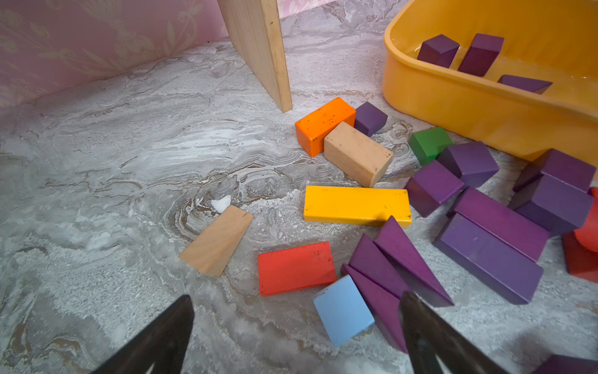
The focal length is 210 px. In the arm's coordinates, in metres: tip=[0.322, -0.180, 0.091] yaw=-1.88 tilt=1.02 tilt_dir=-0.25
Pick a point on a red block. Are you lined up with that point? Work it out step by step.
Red block: pixel (291, 269)
Going straight down, the gripper lands at: (306, 310)
Gap right in the picture ≈ -0.010 m
Gap up in the picture ≈ 0.026 m
Picture right, in the arm's axes = (cos(yaw), sin(yaw)) = (cos(-1.88), sin(-1.88)) = (-0.304, -0.953)
Picture up, in the arm's axes = (-sin(yaw), cos(yaw)) = (0.953, -0.304)
Move = gap right · picture right + gap up · picture up = -0.010 · (-0.304, -0.953) + 0.026 · (0.953, -0.304) = (0.028, 0.002) m
New position = tip + move = (0.322, -0.180) + (0.028, 0.002) = (0.350, -0.178) m
Length of the move = √(0.028² + 0.002²) = 0.028 m
Lined up (within 0.02 m)? 0.028 ≥ 0.02, so no
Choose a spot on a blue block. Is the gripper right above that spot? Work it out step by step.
Blue block: pixel (345, 314)
Going straight down, the gripper lands at: (306, 310)
Gap right in the picture ≈ 0.027 m
Gap up in the picture ≈ -0.004 m
Picture right, in the arm's axes = (cos(yaw), sin(yaw)) = (cos(-1.88), sin(-1.88)) = (-0.304, -0.953)
Picture up, in the arm's axes = (-sin(yaw), cos(yaw)) = (0.953, -0.304)
Move = gap right · picture right + gap up · picture up = 0.027 · (-0.304, -0.953) + (-0.004) · (0.953, -0.304) = (-0.012, -0.025) m
New position = tip + move = (0.322, -0.180) + (-0.012, -0.025) = (0.310, -0.205) m
Length of the move = √((-0.012)² + (-0.025)²) = 0.028 m
Lined up (within 0.02 m)? 0.028 ≥ 0.02, so no
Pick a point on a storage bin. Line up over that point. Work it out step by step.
Storage bin: pixel (524, 122)
Going straight down, the gripper lands at: (306, 310)
Gap right in the picture ≈ 0.184 m
Gap up in the picture ≈ 0.122 m
Picture right, in the arm's axes = (cos(yaw), sin(yaw)) = (cos(-1.88), sin(-1.88)) = (-0.304, -0.953)
Picture up, in the arm's axes = (-sin(yaw), cos(yaw)) = (0.953, -0.304)
Move = gap right · picture right + gap up · picture up = 0.184 · (-0.304, -0.953) + 0.122 · (0.953, -0.304) = (0.060, -0.212) m
New position = tip + move = (0.322, -0.180) + (0.060, -0.212) = (0.382, -0.392) m
Length of the move = √(0.060² + (-0.212)²) = 0.220 m
Lined up already (within 0.02 m)? 0.220 ≥ 0.02, so no
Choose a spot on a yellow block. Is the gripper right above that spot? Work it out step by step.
Yellow block: pixel (356, 205)
Going straight down, the gripper lands at: (306, 310)
Gap right in the picture ≈ 0.047 m
Gap up in the picture ≈ 0.074 m
Picture right, in the arm's axes = (cos(yaw), sin(yaw)) = (cos(-1.88), sin(-1.88)) = (-0.304, -0.953)
Picture up, in the arm's axes = (-sin(yaw), cos(yaw)) = (0.953, -0.304)
Move = gap right · picture right + gap up · picture up = 0.047 · (-0.304, -0.953) + 0.074 · (0.953, -0.304) = (0.056, -0.067) m
New position = tip + move = (0.322, -0.180) + (0.056, -0.067) = (0.378, -0.247) m
Length of the move = √(0.056² + (-0.067)²) = 0.087 m
Lined up (within 0.02 m)? 0.087 ≥ 0.02, so no
